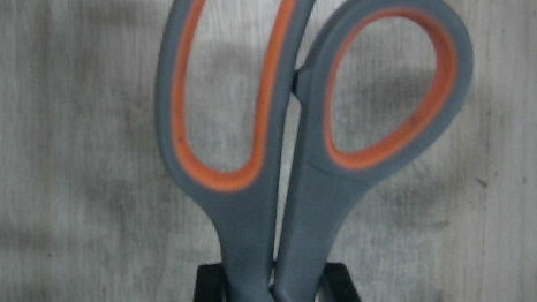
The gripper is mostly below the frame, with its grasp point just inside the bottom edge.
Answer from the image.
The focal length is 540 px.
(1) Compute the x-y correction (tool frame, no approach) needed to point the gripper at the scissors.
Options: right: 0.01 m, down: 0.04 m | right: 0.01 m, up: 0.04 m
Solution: right: 0.01 m, up: 0.04 m
